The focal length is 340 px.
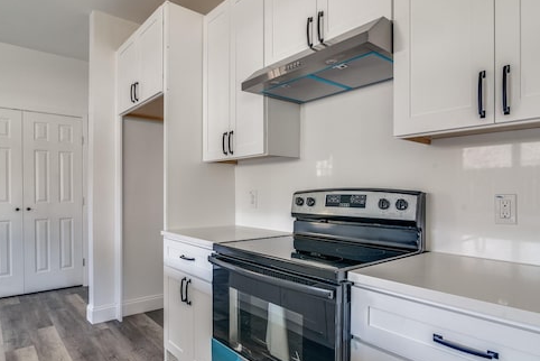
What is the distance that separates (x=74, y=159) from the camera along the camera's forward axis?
411cm

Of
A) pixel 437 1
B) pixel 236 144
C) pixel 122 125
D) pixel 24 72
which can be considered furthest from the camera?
pixel 24 72

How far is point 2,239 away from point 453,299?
4.45 metres

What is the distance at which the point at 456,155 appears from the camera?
1.51 metres

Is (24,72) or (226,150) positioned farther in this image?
(24,72)

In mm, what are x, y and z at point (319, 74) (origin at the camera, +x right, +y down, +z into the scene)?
(236, -508, 1668)

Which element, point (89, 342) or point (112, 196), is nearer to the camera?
point (89, 342)

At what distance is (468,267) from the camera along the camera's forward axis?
125cm

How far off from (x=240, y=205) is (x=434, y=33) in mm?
1677

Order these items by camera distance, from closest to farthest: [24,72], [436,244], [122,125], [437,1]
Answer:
[437,1]
[436,244]
[122,125]
[24,72]

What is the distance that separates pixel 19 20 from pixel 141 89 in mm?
1724

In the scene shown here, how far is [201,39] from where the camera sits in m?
2.46

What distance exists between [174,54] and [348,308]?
6.47 ft

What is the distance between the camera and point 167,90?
7.52 feet

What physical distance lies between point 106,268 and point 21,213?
5.01ft

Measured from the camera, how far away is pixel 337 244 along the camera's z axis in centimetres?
170

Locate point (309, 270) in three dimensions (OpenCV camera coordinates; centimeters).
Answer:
(14, 32, 120)

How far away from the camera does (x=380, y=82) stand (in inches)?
69.8

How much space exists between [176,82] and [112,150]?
1264 millimetres

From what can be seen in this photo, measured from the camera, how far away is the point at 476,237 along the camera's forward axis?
4.71ft

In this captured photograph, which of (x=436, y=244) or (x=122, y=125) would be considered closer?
(x=436, y=244)

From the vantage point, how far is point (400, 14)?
142 cm

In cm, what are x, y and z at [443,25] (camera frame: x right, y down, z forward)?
(63, -57, 130)
